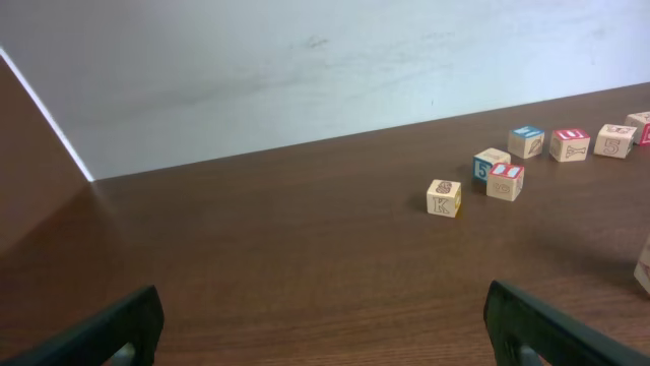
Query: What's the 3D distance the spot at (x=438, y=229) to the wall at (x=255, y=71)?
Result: 41 cm
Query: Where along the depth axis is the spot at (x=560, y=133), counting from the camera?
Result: 41 cm
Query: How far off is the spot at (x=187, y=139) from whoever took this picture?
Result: 64 cm
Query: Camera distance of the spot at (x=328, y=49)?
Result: 55 cm
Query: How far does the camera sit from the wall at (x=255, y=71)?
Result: 57 cm
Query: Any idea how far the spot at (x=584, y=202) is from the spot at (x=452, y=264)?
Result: 17 cm
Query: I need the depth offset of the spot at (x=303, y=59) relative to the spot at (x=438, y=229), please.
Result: 20 cm
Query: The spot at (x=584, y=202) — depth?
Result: 35 cm
